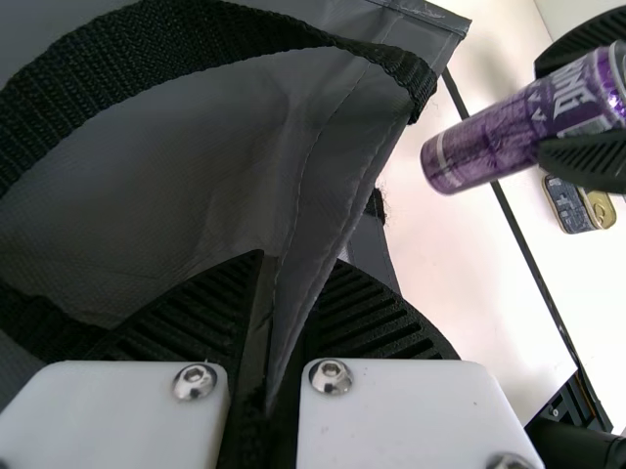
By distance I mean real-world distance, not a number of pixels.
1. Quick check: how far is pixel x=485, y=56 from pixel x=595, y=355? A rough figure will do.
448 millimeters.
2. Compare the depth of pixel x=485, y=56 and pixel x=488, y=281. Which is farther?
Pixel x=485, y=56.
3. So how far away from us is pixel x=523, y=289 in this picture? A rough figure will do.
476 millimeters.
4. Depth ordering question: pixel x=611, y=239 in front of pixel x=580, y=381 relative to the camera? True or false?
False.
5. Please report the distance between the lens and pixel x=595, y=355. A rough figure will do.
519 millimeters.
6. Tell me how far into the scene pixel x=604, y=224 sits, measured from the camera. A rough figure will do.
511 millimeters.
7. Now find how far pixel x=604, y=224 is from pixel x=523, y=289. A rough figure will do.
158 millimeters.
